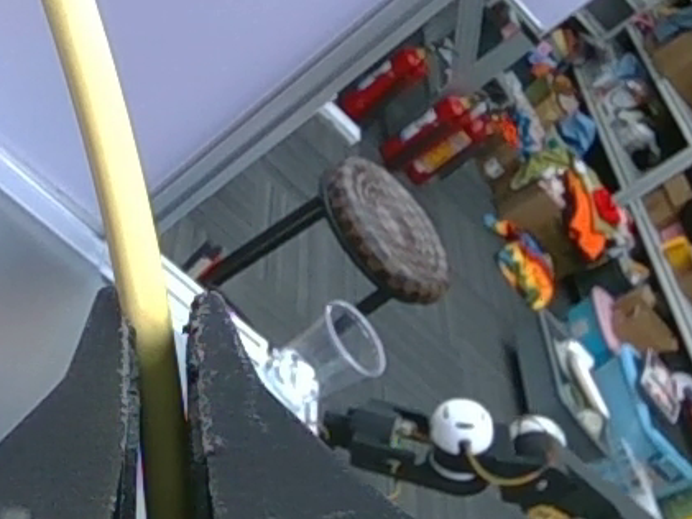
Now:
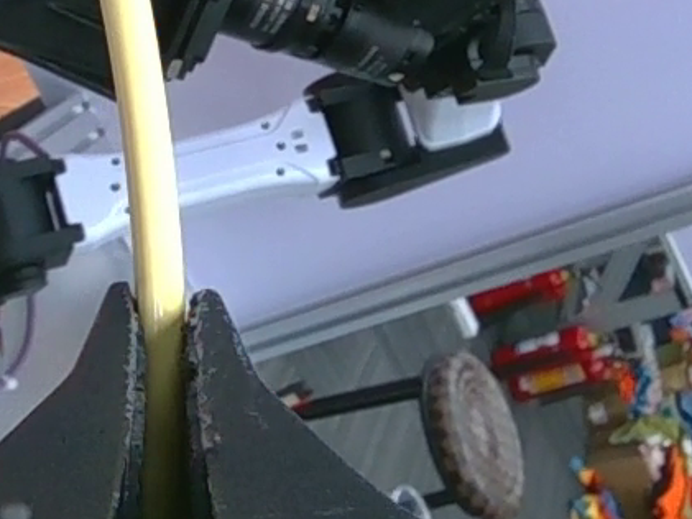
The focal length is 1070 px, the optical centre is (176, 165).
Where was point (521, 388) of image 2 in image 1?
[418, 171]
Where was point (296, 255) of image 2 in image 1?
[152, 124]
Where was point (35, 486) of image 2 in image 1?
on the gripper
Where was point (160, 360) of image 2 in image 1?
on the gripper
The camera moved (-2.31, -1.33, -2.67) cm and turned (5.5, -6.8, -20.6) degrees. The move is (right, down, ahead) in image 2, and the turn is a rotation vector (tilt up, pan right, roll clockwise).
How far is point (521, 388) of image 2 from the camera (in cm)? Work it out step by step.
In image 1: (418, 171)
Lens distortion: small
With the camera's turn undone = (418, 171) rotated by (-5.5, 6.8, 20.6) degrees = (519, 386)
Shift in x = 519 - 521 = -2 px, too small to triangulate
Depth: about 399.9 cm
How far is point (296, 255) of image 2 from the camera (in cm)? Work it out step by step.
In image 1: (152, 124)
Lens distortion: small
With the camera's turn undone = (152, 124) rotated by (-5.5, 6.8, 20.6) degrees = (274, 242)
Shift in x = 274 - 296 = -22 px
Pixels from centre = 274 - 176 = 98 px
Depth = (focal length * move right - pixels from centre * move ahead) / shift = (1070 * (-2.31) - 98 * (-2.67)) / (-22) = (-2471.7 - (-261.66)) / (-22) = -2210.04 / (-22) = 100.5 cm
